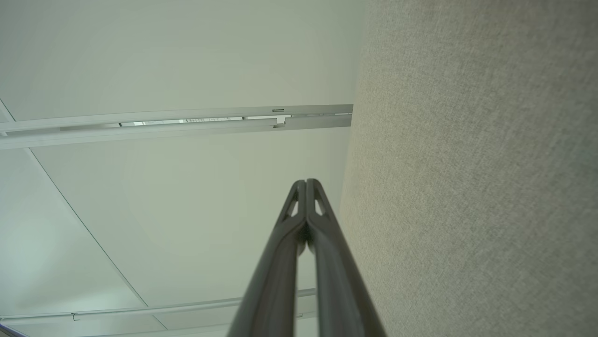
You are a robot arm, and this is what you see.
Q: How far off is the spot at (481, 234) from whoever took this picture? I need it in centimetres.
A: 14.3
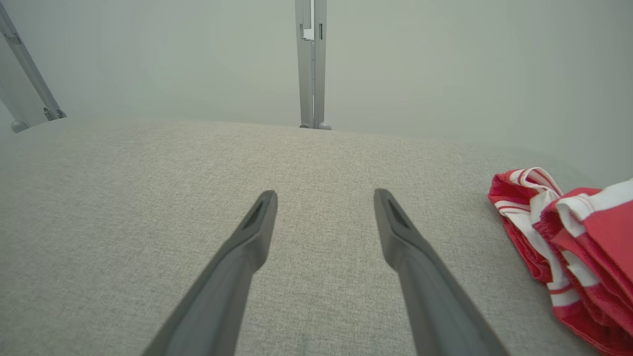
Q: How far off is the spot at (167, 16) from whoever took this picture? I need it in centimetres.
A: 61.0
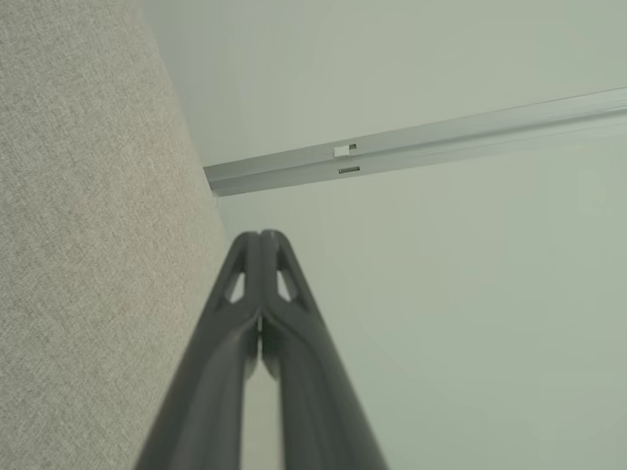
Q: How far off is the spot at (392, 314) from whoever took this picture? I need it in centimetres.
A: 89.3
